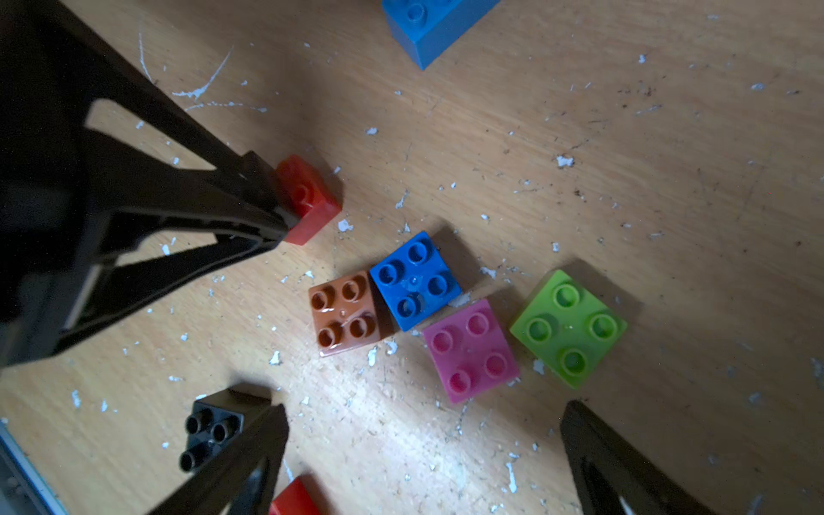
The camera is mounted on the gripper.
Q: Determine if the orange brick seen at <350, 324> is positioned left of the end effector. Answer yes or no.
A: Yes.
Q: What lateral and vertical jog brings the TCP onto the line toward the blue square seen at <413, 277>?
A: Left by 0.2 centimeters / up by 2.2 centimeters.
Q: How far should the end effector advance along its axis to be level with the orange brick seen at <350, 324>?
A: About 3.9 centimeters.
